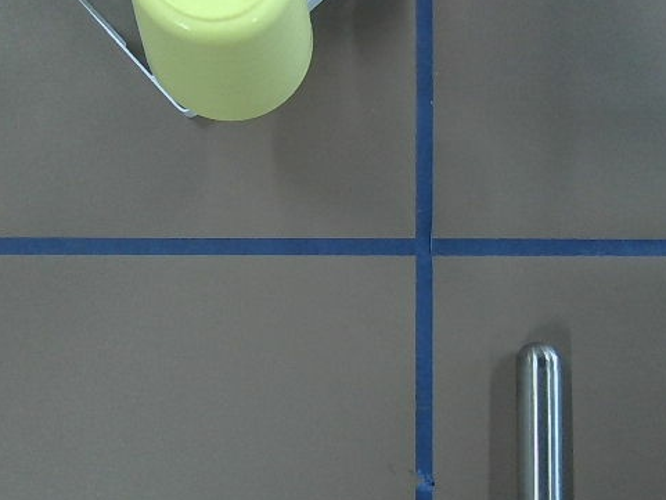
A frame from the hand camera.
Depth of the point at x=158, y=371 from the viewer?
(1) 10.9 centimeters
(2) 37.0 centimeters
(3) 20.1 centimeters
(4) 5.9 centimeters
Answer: 2
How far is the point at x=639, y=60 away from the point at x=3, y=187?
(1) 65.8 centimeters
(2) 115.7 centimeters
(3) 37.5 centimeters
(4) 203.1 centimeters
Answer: 3
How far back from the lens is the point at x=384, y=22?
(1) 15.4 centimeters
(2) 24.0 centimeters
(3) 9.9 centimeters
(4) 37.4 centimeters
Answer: 4
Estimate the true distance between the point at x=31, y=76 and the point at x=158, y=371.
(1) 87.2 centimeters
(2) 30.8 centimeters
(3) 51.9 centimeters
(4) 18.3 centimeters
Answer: 4
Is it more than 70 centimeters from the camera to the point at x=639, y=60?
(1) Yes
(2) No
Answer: 2
